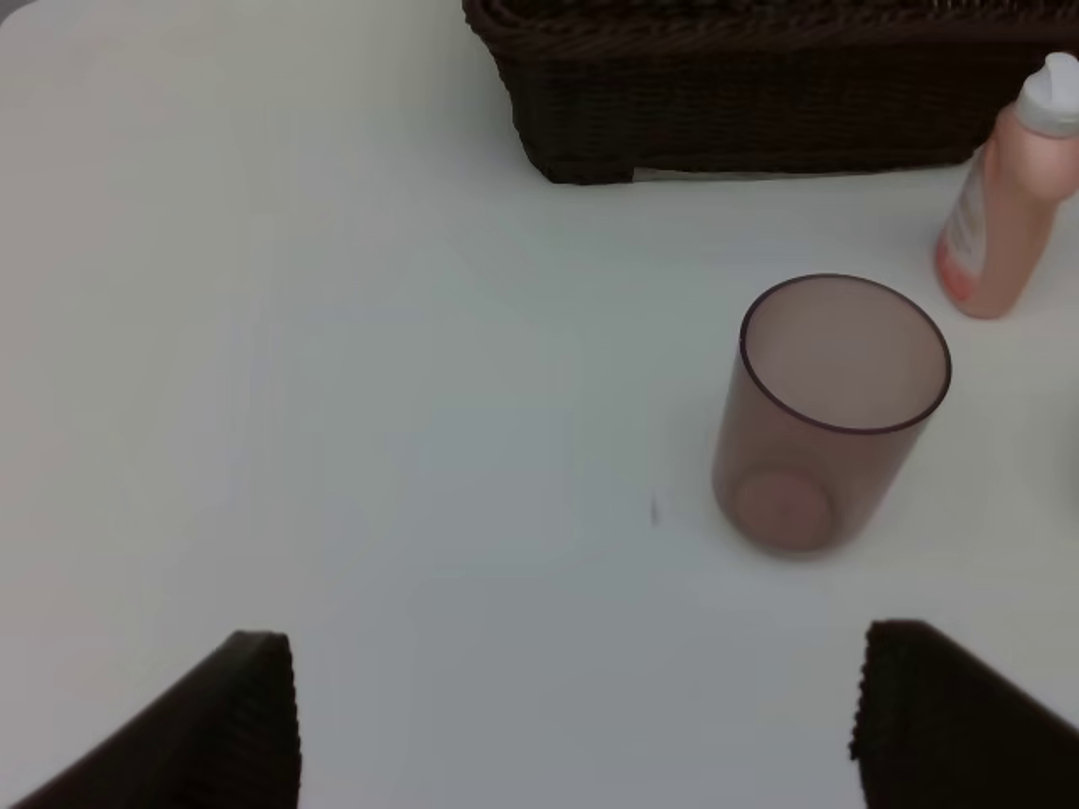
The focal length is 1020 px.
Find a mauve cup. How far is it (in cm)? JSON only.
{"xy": [840, 380], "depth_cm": 37.7}
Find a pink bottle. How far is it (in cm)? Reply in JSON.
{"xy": [1024, 172], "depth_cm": 41.9}
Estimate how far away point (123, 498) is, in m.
0.417
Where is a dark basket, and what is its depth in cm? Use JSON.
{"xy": [624, 85], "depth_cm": 46.8}
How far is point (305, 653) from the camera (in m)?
0.379
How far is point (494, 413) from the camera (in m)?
0.444
